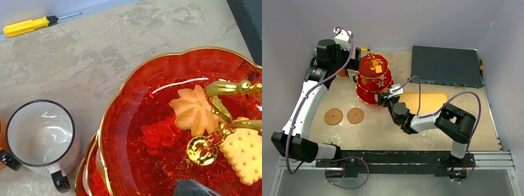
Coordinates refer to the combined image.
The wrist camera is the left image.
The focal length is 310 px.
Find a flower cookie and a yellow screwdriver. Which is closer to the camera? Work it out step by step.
Flower cookie: pixel (195, 109), depth ≈ 24.0 cm
Yellow screwdriver: pixel (28, 25), depth ≈ 55.4 cm
Compare the depths: 24.0 < 55.4
Answer: flower cookie
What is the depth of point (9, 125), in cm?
39.1
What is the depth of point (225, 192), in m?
0.231
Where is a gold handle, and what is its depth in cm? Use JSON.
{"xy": [254, 94], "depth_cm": 23.4}
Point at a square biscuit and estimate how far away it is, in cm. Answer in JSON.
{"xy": [249, 154], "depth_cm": 22.8}
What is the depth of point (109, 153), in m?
0.223
